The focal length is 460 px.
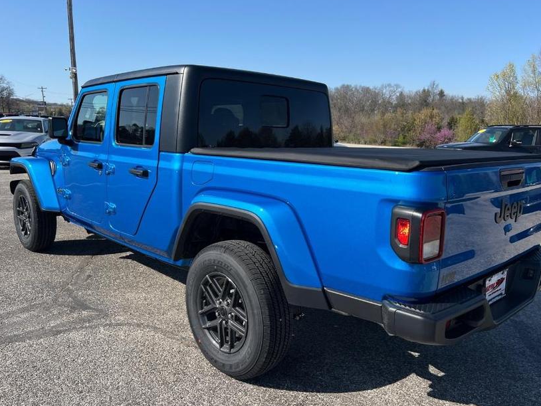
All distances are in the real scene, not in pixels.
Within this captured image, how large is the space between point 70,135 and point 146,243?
1.78m

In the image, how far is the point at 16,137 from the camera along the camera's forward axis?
13455mm

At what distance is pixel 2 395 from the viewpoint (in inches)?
103

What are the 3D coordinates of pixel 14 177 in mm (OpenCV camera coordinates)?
(-6966, -686, 12558)

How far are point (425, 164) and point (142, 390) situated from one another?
2026 millimetres

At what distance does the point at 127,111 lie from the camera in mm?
3817

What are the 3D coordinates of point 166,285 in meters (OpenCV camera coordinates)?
(-1.01, 0.80, 4.46)

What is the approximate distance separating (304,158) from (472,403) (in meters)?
1.73

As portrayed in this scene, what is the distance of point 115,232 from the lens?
3976 millimetres

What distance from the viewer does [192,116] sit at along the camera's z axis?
3.27 metres

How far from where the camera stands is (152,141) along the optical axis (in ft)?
11.3

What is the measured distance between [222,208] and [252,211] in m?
0.27

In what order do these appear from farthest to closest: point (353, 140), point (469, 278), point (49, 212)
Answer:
1. point (353, 140)
2. point (49, 212)
3. point (469, 278)

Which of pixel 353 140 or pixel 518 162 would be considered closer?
pixel 518 162

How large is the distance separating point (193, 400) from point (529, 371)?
2.18 meters

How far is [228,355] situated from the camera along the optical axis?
2824 millimetres

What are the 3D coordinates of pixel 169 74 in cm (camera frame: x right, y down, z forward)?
(-74, -94, 338)

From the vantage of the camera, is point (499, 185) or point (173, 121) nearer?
point (499, 185)

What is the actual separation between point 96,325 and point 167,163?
55.5 inches

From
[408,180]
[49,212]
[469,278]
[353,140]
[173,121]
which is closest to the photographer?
[408,180]

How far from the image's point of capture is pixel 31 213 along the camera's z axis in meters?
5.22

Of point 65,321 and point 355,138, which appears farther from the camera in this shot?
point 355,138

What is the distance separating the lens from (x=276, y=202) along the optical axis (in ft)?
8.42
